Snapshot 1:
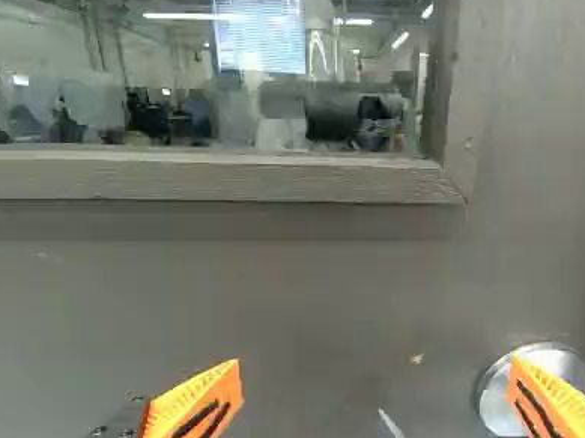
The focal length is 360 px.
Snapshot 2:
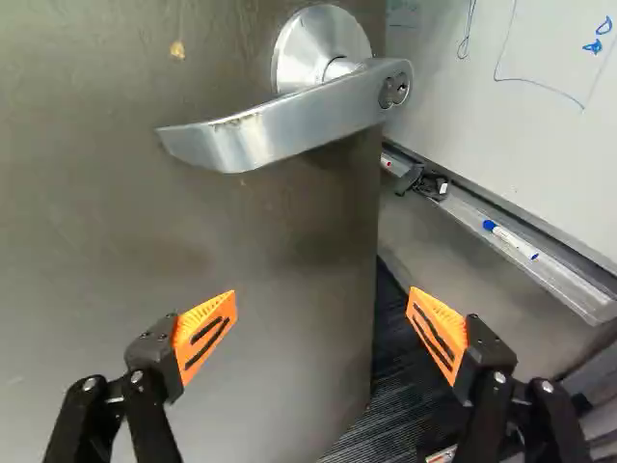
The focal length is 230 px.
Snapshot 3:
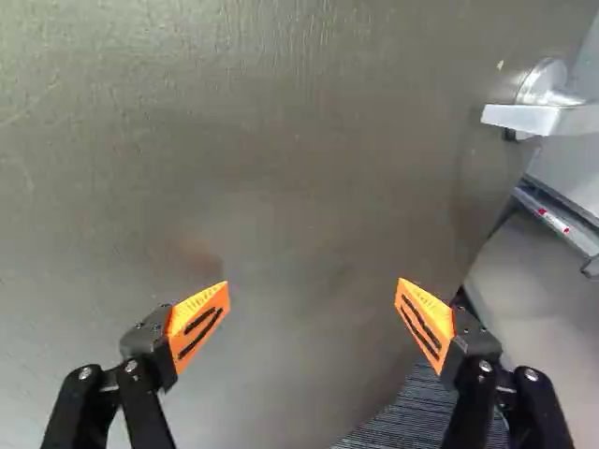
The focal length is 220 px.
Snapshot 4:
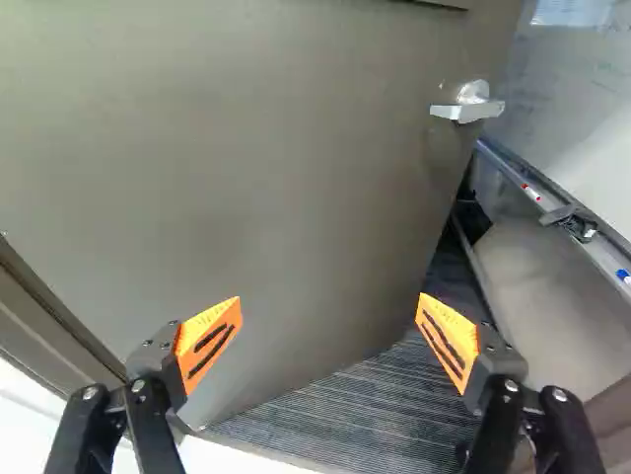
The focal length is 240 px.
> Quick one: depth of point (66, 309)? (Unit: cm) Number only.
40.9
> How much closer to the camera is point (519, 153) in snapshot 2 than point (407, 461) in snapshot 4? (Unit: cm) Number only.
34.1
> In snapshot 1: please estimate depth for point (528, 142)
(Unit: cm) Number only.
19.0
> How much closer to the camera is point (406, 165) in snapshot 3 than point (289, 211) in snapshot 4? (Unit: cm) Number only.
26.9
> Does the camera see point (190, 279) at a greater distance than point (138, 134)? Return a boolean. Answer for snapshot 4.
True
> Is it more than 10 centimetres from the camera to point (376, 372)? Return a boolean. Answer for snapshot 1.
True
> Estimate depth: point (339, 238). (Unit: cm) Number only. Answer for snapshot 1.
22.0
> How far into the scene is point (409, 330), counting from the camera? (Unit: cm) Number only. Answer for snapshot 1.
22.7
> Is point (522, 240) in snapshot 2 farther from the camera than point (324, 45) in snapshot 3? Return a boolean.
True
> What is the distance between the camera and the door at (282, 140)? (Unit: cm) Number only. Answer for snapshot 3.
15.1
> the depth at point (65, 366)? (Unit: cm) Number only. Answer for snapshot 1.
26.5
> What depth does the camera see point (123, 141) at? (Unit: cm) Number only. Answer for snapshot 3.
11.5
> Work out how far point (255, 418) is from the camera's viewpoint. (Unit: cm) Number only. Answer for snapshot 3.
35.4
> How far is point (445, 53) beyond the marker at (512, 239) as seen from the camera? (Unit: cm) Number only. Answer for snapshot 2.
9.3
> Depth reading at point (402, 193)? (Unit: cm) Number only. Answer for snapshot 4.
58.4
